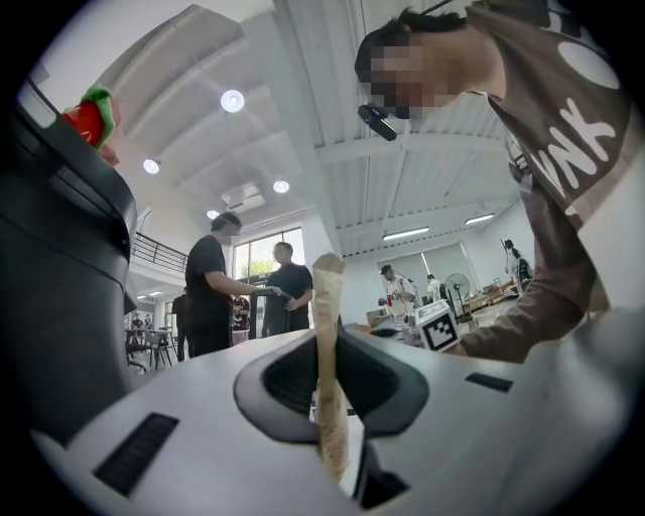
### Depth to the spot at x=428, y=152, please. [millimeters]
~1665 millimeters

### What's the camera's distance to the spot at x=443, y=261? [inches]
~177.9 inches

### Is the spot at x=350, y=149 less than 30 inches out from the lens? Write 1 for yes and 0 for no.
0

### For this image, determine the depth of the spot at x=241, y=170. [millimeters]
~4522 millimeters

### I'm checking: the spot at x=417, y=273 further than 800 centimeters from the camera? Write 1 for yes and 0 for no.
0

